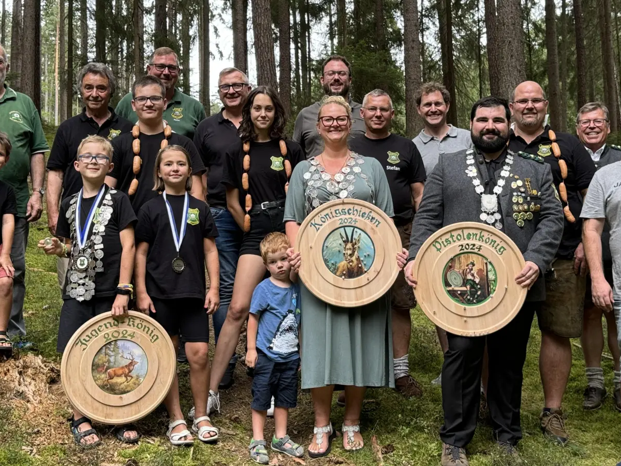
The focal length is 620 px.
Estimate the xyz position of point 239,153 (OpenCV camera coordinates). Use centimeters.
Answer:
(-58, -65, 507)

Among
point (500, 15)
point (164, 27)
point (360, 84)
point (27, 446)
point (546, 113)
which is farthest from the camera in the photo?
point (164, 27)

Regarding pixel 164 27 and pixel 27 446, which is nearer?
pixel 27 446

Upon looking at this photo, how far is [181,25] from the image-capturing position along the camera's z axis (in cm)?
2598

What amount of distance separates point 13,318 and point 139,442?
2.22 meters

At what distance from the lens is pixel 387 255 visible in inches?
175

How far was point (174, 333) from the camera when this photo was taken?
467 centimetres

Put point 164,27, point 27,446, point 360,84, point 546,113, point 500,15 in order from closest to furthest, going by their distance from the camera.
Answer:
point 27,446 < point 546,113 < point 500,15 < point 360,84 < point 164,27

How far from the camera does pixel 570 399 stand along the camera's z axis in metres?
5.52

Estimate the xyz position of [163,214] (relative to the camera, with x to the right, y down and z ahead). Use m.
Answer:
(-1.07, -0.13, 4.55)

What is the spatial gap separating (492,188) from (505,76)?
5668 millimetres

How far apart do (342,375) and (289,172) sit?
169 centimetres

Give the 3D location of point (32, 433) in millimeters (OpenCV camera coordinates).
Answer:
(-1970, 1417, 4423)

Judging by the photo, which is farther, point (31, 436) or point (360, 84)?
point (360, 84)

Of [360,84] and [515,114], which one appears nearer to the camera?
[515,114]

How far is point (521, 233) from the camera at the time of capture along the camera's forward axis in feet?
14.1

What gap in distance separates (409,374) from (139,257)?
2.65m

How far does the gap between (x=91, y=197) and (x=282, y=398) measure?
2.03 m

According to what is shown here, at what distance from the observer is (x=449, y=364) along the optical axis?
14.0ft

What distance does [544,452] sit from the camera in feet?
14.0

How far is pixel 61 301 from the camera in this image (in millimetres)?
7384

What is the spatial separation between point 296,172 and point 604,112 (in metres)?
2.78

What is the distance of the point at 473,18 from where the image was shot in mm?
21403
